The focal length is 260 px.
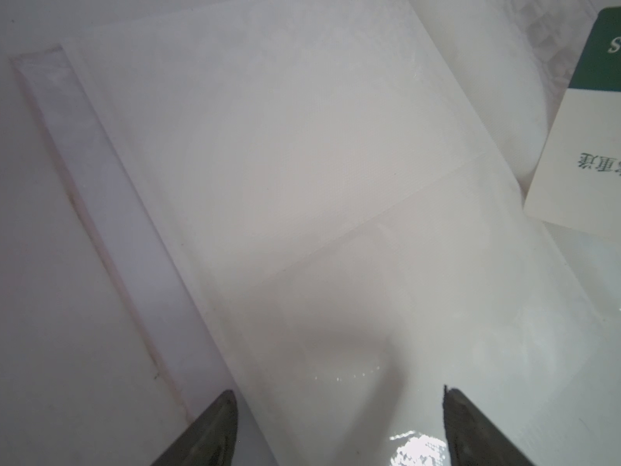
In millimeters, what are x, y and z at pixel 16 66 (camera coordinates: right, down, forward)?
(-126, -67, 113)

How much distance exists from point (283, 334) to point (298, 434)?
0.037 metres

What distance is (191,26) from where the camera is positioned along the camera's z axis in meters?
0.136

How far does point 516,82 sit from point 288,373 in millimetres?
239

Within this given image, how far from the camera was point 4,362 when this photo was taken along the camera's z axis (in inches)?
3.55

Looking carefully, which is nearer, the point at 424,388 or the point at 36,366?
the point at 36,366

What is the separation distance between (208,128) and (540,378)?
0.686ft

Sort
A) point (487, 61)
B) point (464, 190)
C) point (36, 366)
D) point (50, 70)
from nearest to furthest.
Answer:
point (36, 366) < point (50, 70) < point (464, 190) < point (487, 61)

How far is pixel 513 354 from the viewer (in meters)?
0.136

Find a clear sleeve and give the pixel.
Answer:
(295, 161)

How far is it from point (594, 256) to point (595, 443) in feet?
0.333

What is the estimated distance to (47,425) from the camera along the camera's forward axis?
8.9 centimetres

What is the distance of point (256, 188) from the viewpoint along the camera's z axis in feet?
0.401

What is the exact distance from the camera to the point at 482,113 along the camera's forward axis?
0.174 m

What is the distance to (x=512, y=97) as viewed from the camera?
7.33 inches

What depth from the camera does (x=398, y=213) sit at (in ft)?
0.451

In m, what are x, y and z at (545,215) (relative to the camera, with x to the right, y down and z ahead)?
(0.143, -0.010, 0.158)

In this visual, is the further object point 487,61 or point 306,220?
point 487,61
